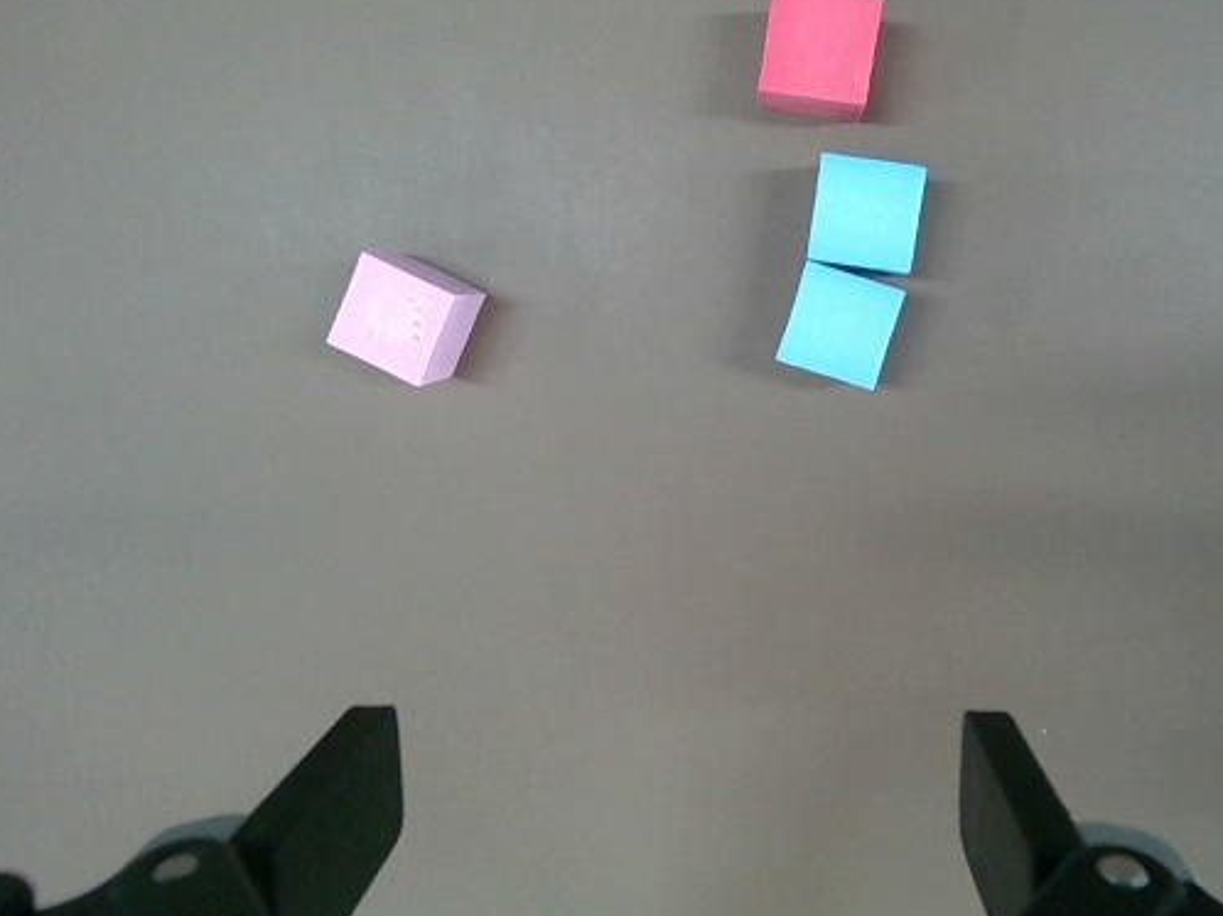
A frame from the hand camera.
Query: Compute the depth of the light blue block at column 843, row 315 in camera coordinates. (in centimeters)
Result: Looks like 54.9cm.
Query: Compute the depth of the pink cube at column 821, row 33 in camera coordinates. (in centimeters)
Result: Looks like 52.8cm.
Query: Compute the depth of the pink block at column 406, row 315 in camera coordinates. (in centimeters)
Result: Looks like 56.3cm.
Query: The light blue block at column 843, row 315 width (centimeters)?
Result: It's about 5.9cm across.
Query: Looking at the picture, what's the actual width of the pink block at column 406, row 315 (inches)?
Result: Somewhere near 3.0in.
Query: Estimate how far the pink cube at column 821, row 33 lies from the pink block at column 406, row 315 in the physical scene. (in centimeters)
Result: About 29.0cm apart.
